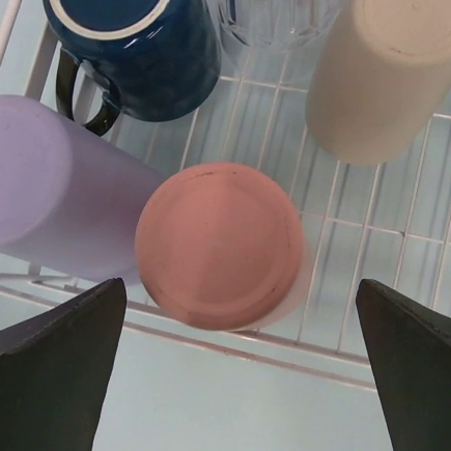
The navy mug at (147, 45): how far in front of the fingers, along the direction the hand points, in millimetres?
About 129 millimetres
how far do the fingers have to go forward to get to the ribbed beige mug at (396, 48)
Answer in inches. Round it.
About 3 inches
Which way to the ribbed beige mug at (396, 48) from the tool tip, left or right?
Right
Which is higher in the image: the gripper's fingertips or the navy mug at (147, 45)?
The navy mug at (147, 45)
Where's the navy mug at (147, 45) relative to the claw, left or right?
Left
